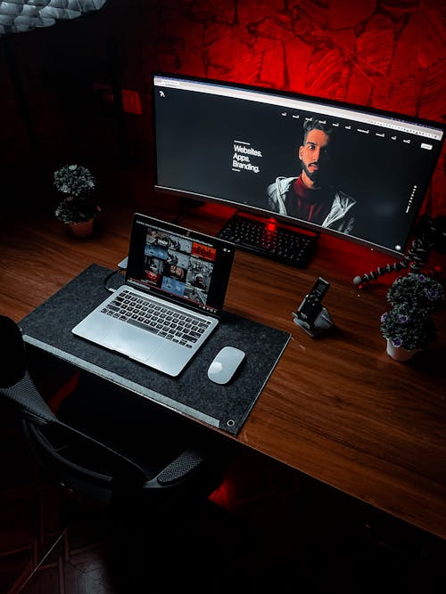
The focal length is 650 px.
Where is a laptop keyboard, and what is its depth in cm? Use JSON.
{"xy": [156, 318], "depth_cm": 172.7}
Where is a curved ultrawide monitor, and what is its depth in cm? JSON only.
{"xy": [294, 158], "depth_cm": 181.0}
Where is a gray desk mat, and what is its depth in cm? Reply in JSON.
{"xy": [148, 379], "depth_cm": 159.2}
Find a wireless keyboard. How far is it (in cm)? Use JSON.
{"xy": [270, 240], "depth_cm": 195.0}
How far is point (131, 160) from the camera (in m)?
2.304
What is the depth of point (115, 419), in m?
1.778
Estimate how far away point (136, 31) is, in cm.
204.2
